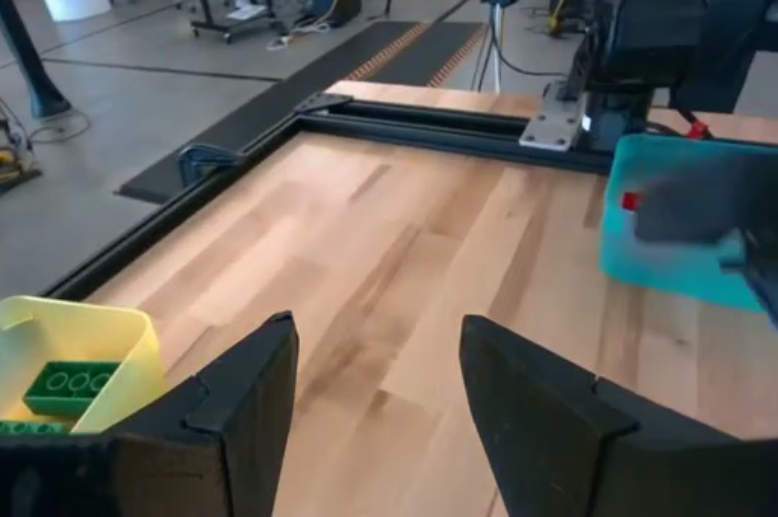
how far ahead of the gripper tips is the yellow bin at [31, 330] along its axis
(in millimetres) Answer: ~202 mm
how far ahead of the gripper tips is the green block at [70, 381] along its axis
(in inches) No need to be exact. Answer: ~7 in
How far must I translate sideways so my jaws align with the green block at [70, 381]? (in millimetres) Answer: left 185 mm
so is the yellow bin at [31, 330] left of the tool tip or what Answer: yes
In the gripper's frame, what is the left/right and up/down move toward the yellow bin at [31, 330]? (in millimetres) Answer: left 223 mm / down 114 mm
